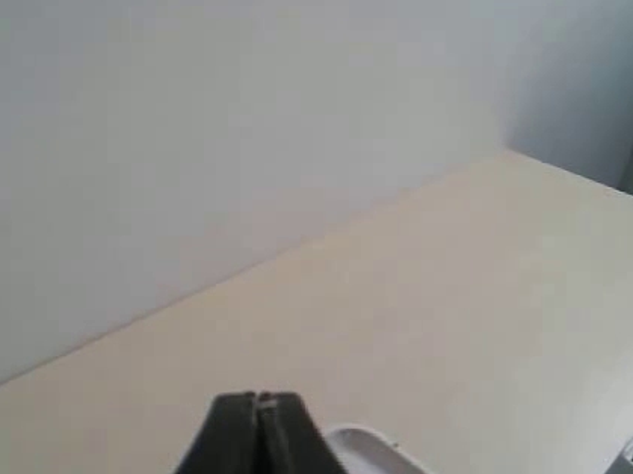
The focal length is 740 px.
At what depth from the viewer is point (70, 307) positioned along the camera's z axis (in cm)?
57.9

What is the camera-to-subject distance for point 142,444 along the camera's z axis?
0.524m

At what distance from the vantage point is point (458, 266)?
2.584 feet

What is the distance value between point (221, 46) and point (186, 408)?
0.283 meters

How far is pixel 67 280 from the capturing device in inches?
22.20

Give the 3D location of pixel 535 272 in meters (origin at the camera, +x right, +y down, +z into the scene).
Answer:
(0.224, 0.037, 0.791)

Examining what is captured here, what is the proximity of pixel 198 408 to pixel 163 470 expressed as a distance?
0.215 feet

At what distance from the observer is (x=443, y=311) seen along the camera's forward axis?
71.3 centimetres

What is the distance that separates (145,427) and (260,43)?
320 millimetres

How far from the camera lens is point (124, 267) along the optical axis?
0.605m

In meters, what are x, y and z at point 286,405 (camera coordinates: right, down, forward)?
(-0.005, 0.025, 0.110)

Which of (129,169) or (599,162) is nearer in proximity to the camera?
(129,169)

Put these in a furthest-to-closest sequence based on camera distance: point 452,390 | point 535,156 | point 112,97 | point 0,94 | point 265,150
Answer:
point 535,156
point 265,150
point 452,390
point 112,97
point 0,94

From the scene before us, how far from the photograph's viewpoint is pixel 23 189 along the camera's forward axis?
0.500 metres

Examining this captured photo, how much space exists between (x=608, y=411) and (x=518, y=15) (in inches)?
19.79

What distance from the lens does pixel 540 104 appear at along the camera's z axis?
107.4 cm

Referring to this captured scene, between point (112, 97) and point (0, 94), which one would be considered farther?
point (112, 97)

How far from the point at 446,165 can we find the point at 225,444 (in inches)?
34.65

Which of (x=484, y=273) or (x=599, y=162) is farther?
(x=599, y=162)

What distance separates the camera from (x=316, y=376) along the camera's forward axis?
611 millimetres

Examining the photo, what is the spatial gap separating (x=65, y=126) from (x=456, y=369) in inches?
14.67

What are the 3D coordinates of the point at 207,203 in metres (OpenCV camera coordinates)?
(-0.096, -0.030, 0.648)

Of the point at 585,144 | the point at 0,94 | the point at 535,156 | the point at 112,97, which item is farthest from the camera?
the point at 585,144
